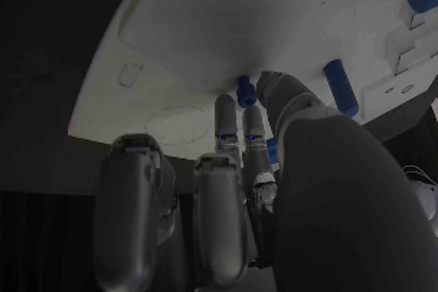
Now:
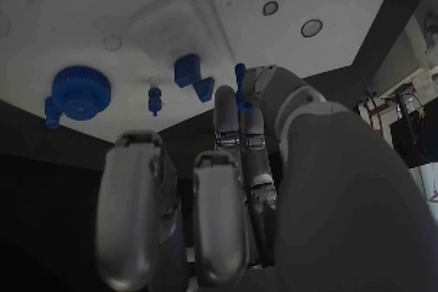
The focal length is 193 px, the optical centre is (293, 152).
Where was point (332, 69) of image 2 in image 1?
[414, 97]
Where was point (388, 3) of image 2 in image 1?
out of view
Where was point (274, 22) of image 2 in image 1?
[388, 92]
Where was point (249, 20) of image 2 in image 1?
[377, 96]
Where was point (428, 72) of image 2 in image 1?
out of view
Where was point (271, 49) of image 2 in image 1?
[383, 102]
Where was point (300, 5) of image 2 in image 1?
[402, 82]
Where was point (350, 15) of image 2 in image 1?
[427, 72]
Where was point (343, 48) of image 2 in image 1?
[422, 85]
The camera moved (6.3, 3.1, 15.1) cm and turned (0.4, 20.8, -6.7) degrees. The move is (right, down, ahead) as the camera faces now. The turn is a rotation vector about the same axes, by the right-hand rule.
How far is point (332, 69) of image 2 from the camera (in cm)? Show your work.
Match in image 1: (414, 97)
Lens distortion: too large to triangulate
Depth ≈ 27.6 cm
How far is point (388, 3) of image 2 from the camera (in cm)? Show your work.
Match in image 1: out of view, so can't triangulate
Depth ≈ 17.1 cm
